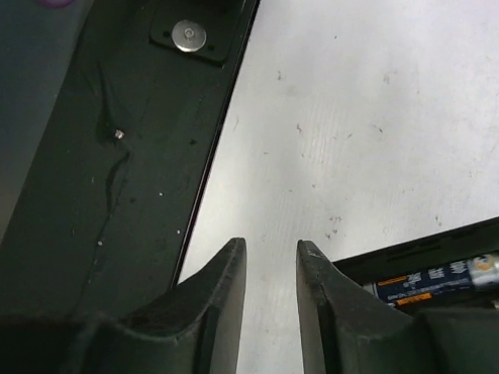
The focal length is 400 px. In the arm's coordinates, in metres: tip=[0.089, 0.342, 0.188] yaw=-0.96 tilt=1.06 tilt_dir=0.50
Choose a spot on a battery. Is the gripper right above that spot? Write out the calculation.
Battery: pixel (483, 272)
Going straight down, the gripper lands at: (230, 263)
Gap right in the picture ~ 0.053 m
Gap up in the picture ~ -0.009 m
Picture right, in the arm's axes = (cos(yaw), sin(yaw)) = (cos(-0.96), sin(-0.96)) = (0.574, -0.819)
Picture up, in the arm's axes = (-sin(yaw), cos(yaw)) = (0.819, 0.574)
Move = gap right * picture right + gap up * picture up = 0.053 * (0.574, -0.819) + (-0.009) * (0.819, 0.574) = (0.023, -0.049) m
Target = tip + move = (0.089, 0.342) + (0.023, -0.049) = (0.112, 0.293) m
Length of the move = sqrt(0.023**2 + (-0.049)**2) = 0.054 m
Lined up (within 0.02 m)? 0.054 >= 0.02, so no
